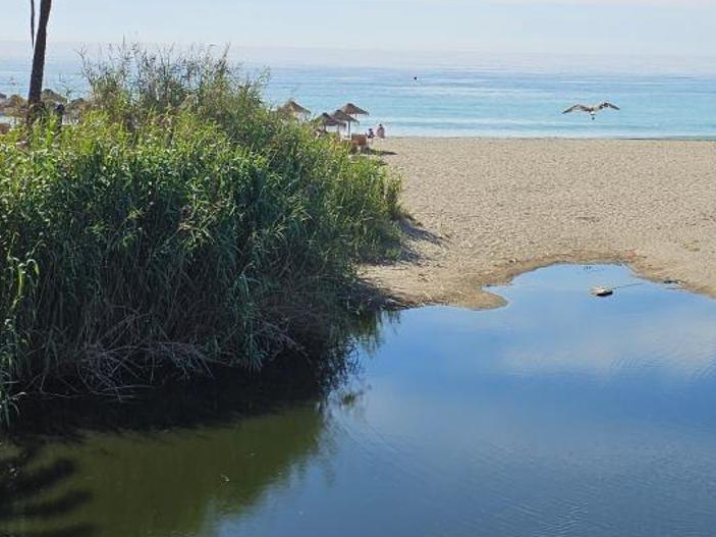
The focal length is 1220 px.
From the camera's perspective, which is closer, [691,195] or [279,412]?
[279,412]

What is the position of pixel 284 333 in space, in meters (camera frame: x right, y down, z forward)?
(-0.90, 0.82, 16.21)

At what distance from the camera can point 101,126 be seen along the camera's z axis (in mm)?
15472

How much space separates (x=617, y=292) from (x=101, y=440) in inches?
379

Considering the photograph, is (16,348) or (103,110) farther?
(103,110)

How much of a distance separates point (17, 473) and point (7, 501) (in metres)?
0.67

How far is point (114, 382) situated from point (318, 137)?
8879 millimetres

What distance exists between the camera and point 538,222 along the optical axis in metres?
25.4

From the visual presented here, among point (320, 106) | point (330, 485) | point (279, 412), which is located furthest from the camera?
point (320, 106)

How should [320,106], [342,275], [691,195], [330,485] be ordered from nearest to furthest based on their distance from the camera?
[330,485] < [342,275] < [691,195] < [320,106]

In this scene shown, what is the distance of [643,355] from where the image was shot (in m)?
15.9

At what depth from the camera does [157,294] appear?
49.2ft

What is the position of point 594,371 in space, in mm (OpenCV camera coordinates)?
(2958, 1285, 15207)

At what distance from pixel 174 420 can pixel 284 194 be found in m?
3.83

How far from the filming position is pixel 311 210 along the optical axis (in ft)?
56.9

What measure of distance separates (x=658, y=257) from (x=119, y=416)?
11.8m

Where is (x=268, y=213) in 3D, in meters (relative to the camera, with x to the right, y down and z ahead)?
(-1.11, -0.72, 16.00)

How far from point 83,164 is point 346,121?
79.6ft

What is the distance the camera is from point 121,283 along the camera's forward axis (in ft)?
47.9

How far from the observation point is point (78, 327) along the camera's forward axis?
1445 centimetres

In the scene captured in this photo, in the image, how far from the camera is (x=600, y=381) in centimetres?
1477

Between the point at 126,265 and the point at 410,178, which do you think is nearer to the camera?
the point at 126,265

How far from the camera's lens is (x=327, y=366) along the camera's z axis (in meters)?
16.1
